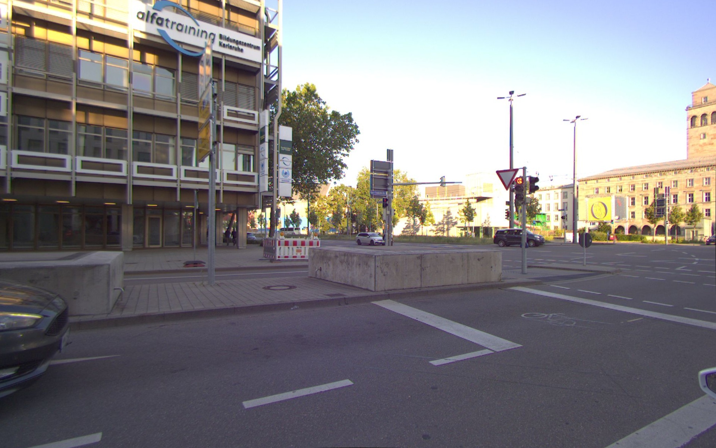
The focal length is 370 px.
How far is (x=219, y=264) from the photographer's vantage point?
578 inches

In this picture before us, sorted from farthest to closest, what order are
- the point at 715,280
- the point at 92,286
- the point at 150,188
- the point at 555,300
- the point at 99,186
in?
the point at 150,188, the point at 99,186, the point at 715,280, the point at 555,300, the point at 92,286

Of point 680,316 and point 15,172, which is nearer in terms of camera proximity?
point 680,316

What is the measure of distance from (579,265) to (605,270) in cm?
122

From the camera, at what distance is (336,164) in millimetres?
34543

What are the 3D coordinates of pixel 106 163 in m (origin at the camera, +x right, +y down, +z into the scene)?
(-14.57, -3.48, 21.05)

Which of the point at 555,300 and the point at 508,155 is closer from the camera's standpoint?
the point at 555,300

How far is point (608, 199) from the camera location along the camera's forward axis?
75.0 meters

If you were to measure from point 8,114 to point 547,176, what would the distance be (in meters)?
44.8

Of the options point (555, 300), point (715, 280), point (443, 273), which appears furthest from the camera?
point (715, 280)

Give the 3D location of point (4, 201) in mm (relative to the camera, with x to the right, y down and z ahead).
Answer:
(-23049, -1593, 23736)

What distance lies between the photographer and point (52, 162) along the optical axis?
19705 millimetres

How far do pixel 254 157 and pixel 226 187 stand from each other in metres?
3.26

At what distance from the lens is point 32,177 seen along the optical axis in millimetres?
19265

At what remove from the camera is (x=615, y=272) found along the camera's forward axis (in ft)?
38.6

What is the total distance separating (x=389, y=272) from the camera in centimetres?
783

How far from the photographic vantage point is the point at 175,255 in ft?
67.0

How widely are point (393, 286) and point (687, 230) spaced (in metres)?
85.7

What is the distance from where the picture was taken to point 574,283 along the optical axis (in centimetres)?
937

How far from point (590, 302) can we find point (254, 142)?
2330 cm

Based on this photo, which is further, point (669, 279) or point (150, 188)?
point (150, 188)

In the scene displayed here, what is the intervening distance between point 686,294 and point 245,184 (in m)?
22.6

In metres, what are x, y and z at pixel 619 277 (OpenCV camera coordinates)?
(7.60, 1.44, 10.78)
